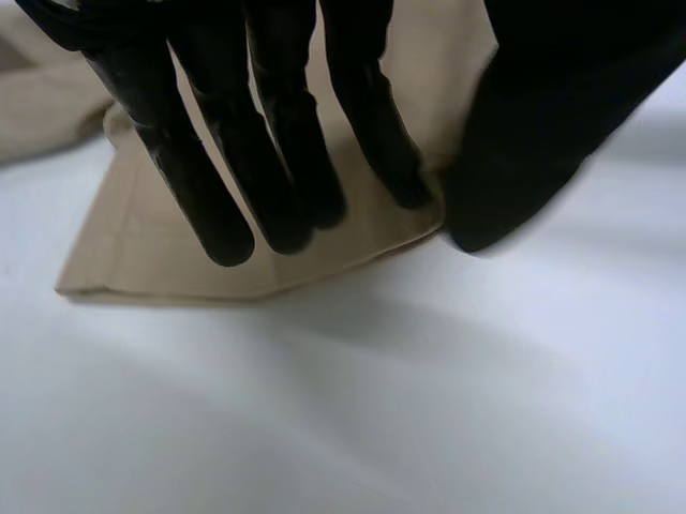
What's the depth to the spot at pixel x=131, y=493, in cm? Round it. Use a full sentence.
The spot at pixel x=131, y=493 lies at roughly 19 cm from the camera.
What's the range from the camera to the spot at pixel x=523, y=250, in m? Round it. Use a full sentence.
Seen from the camera, the spot at pixel x=523, y=250 lies at a depth of 0.21 m.
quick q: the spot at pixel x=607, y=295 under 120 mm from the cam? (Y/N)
N
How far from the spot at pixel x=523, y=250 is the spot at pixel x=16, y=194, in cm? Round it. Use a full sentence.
In the real scene, the spot at pixel x=16, y=194 and the spot at pixel x=523, y=250 are separated by 35 cm, point to point.
